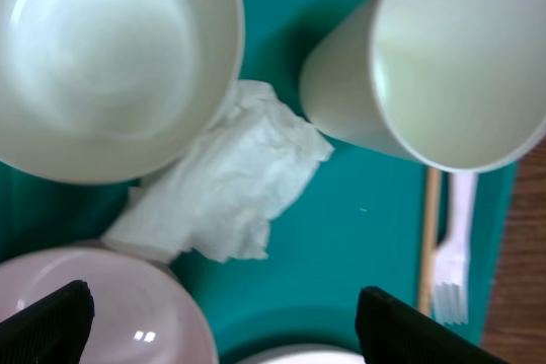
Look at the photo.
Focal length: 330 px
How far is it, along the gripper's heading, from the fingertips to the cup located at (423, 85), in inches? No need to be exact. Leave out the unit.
4
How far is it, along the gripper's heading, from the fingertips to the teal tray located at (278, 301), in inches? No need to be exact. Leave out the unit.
3
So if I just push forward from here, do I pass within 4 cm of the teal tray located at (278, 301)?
Nope
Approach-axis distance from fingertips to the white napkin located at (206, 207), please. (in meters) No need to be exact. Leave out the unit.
0.06
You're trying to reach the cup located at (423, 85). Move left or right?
right
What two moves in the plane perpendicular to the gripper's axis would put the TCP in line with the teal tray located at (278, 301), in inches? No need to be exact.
1 right / 3 down
